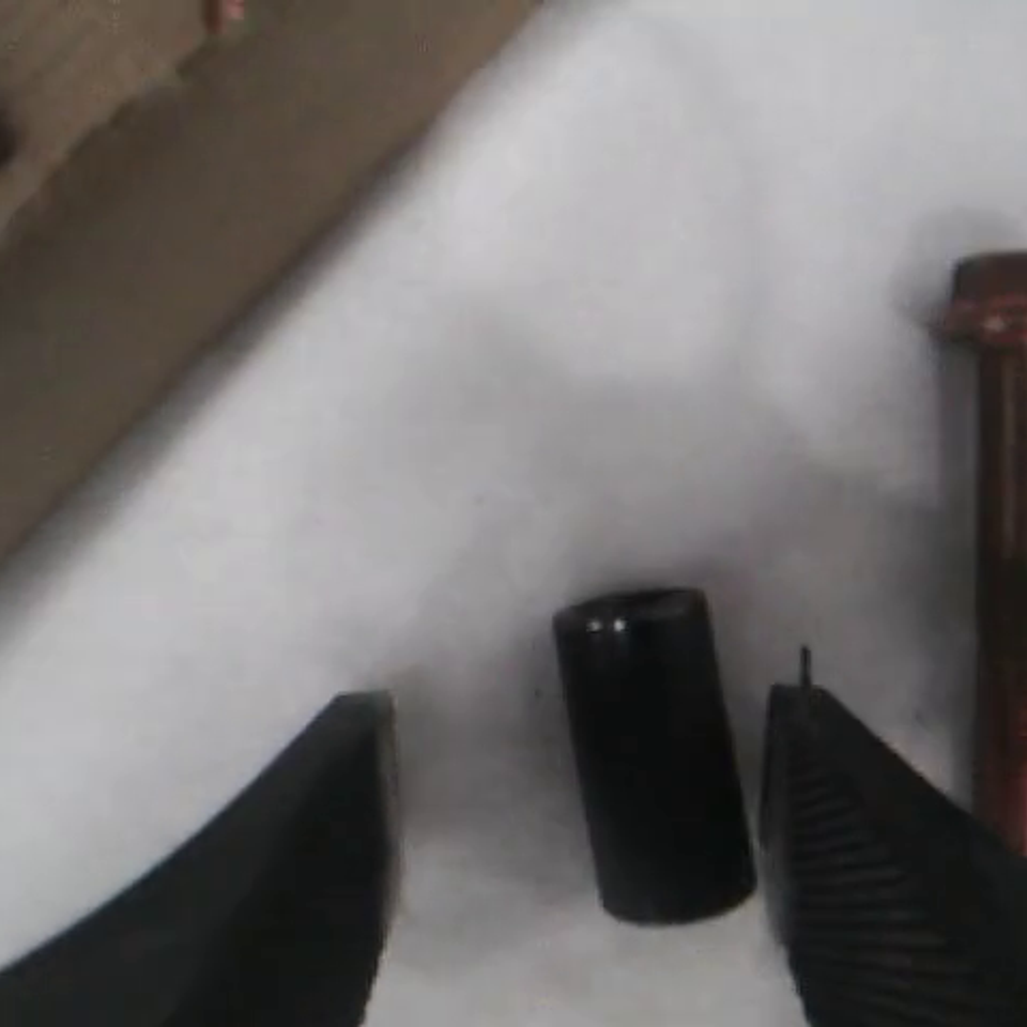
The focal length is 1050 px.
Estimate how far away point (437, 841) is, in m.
0.128
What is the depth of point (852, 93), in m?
0.130
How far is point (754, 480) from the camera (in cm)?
13.0
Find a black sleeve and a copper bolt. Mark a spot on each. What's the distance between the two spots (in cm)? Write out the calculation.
Black sleeve: at (653, 747), depth ≈ 11.6 cm
Copper bolt: at (1015, 578), depth ≈ 12.6 cm
Offset in the image plane ≈ 4.7 cm
Depth offset = 12.6 − 11.6 = 1.0 cm
Straight-line distance = √(offset in the image plane² + depth offset²) = √(4.7² + 1.0²) = 4.8 cm
